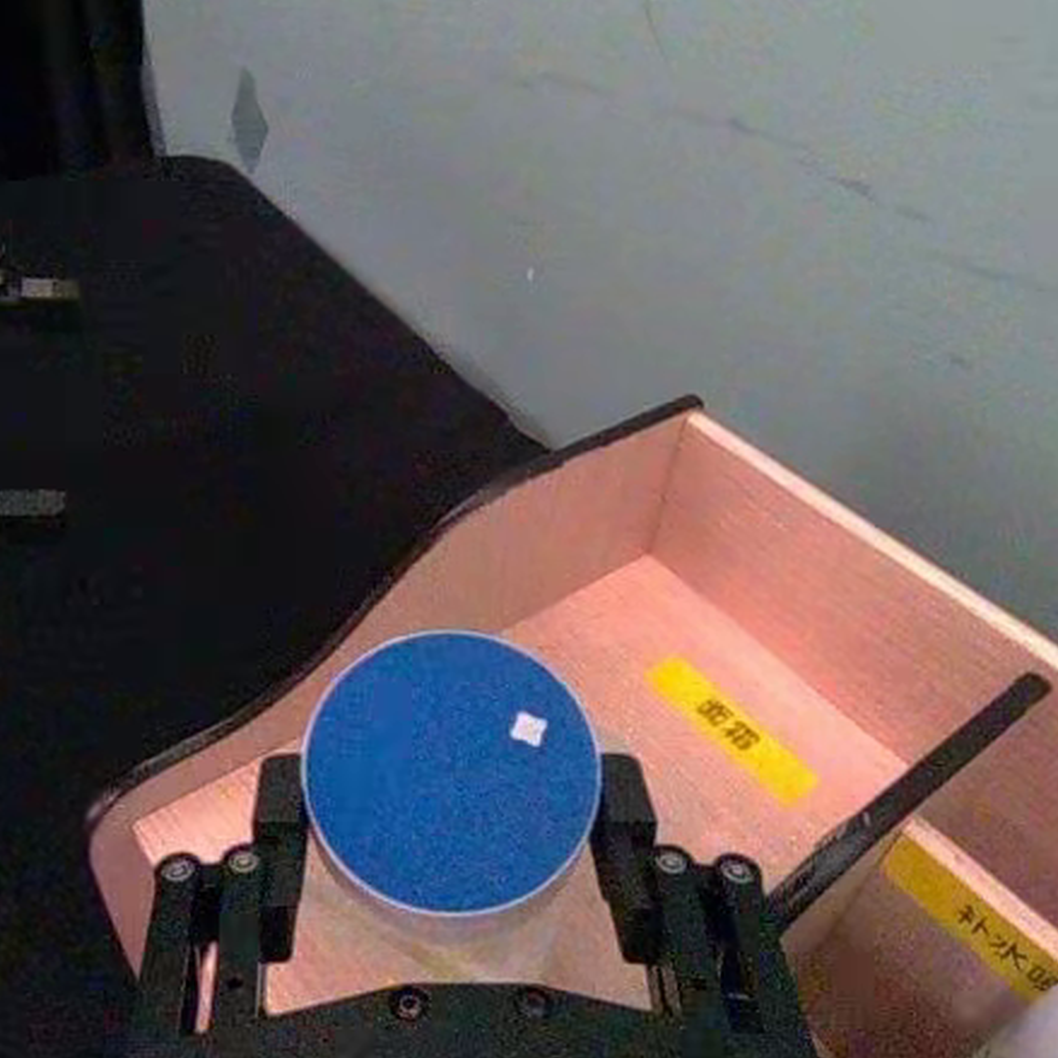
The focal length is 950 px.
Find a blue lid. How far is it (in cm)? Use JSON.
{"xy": [447, 770], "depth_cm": 14.9}
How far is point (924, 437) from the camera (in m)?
0.298
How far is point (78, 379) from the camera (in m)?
0.515
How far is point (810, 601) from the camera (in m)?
0.251
